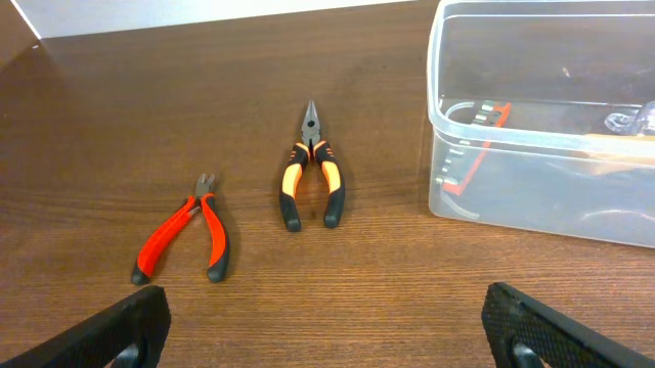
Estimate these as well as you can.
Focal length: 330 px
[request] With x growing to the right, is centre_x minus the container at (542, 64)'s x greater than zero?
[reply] no
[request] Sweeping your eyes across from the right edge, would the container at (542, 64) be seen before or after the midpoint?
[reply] before
